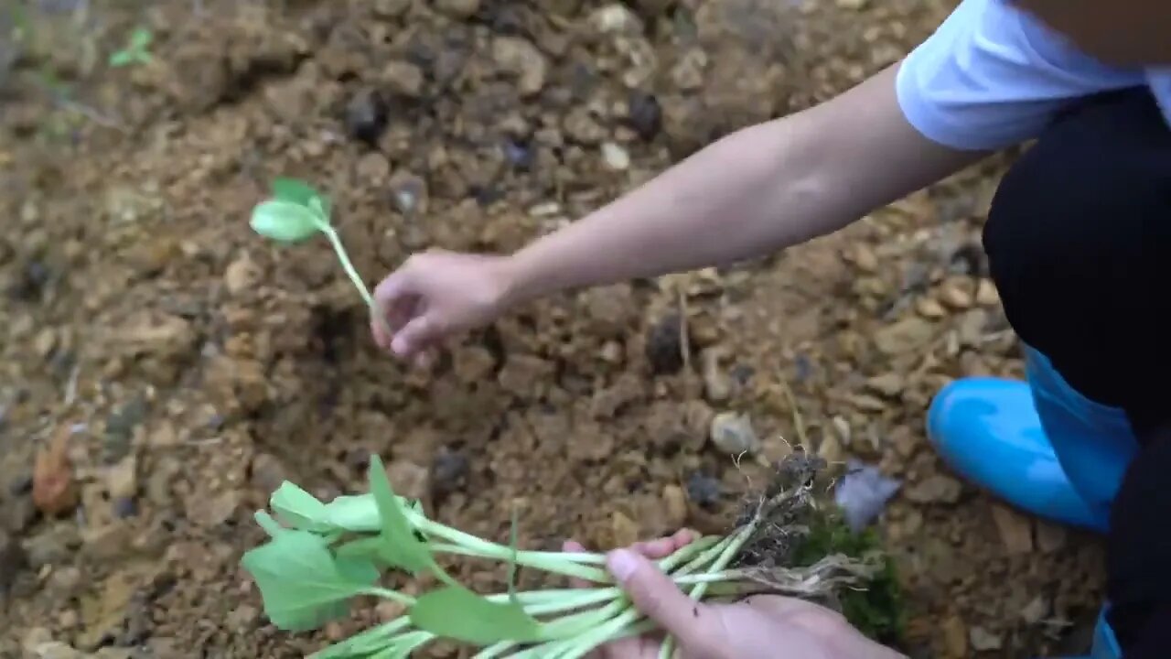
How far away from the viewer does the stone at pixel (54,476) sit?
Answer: 980 millimeters.
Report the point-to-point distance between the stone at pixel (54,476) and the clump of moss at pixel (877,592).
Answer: 507 millimeters.
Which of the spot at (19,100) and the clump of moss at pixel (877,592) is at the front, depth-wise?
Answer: The clump of moss at pixel (877,592).
